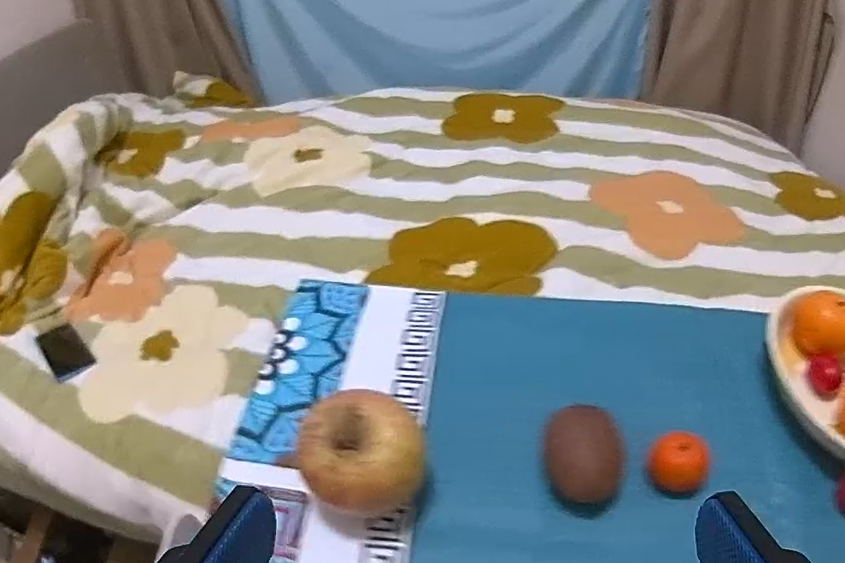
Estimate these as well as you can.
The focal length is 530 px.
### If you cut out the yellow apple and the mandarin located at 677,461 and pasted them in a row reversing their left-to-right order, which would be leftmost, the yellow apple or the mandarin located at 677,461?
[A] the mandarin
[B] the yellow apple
A

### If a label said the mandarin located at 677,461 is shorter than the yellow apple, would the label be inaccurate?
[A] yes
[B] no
B

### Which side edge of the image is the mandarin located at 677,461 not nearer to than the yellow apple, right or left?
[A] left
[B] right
A

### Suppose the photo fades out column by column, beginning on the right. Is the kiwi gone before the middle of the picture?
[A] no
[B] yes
B

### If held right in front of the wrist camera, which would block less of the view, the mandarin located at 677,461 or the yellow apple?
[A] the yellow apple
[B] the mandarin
B

